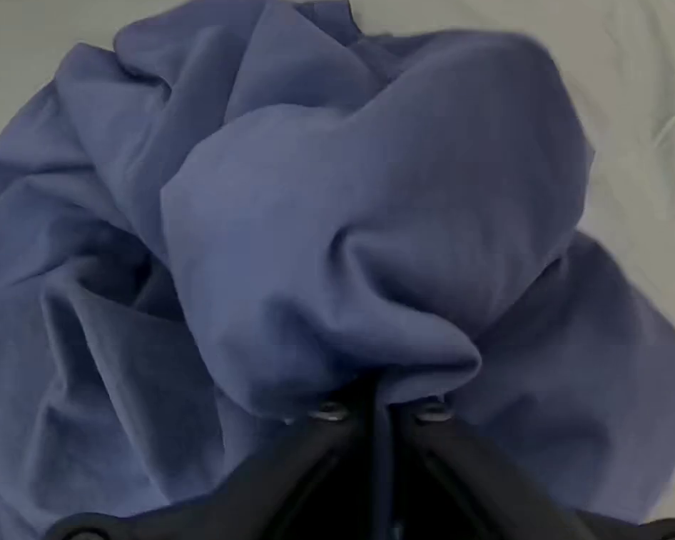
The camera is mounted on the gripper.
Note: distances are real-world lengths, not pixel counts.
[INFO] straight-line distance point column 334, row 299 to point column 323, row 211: 2 cm
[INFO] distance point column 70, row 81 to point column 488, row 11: 23 cm
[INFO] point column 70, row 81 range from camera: 15 cm
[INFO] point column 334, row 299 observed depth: 9 cm
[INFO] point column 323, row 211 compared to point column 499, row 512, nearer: Point column 499, row 512
